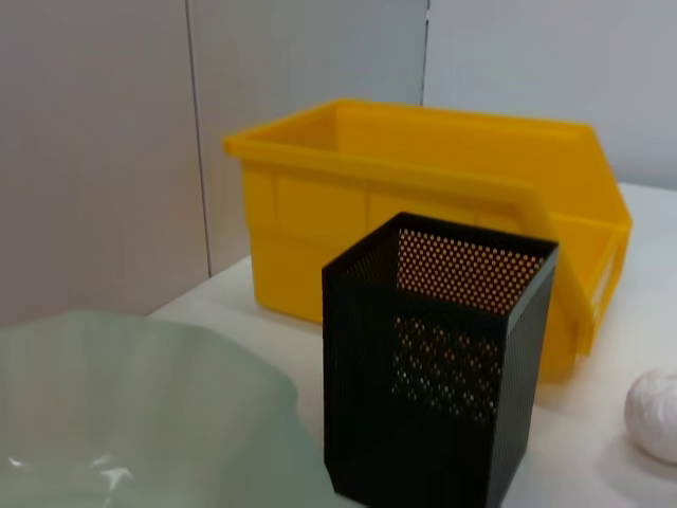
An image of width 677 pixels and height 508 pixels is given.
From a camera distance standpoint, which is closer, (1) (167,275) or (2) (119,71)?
(2) (119,71)

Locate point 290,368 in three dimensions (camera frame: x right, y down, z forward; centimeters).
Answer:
(-2.4, 6.5, 37.2)

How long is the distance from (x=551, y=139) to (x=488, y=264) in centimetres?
17.0

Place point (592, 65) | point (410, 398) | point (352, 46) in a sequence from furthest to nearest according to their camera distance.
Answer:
point (592, 65) > point (352, 46) > point (410, 398)

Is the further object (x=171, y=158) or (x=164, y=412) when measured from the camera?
(x=171, y=158)

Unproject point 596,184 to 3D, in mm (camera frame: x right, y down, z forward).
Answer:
(167, -46, 411)

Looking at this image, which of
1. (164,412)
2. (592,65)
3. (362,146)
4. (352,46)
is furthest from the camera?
(592,65)

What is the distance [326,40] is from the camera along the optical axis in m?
0.555

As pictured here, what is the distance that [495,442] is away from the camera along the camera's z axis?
9.20 inches

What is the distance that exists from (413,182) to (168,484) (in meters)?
0.183

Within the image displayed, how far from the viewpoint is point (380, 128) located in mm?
468

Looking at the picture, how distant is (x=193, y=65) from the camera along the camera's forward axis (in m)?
0.417

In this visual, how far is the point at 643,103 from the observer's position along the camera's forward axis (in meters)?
0.682

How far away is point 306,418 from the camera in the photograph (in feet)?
1.090

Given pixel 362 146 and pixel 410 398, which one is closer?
pixel 410 398

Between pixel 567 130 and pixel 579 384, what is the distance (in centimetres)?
15.9

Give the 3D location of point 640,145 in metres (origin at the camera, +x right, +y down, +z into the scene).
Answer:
(0.332, -0.120, 0.699)

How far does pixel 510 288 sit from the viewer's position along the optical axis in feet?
0.916

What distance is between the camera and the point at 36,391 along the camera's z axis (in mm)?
299

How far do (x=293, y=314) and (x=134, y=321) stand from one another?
13.3 centimetres

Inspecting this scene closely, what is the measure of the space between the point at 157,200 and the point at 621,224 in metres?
0.295

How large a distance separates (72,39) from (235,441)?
22.1 centimetres

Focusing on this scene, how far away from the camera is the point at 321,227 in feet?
1.228
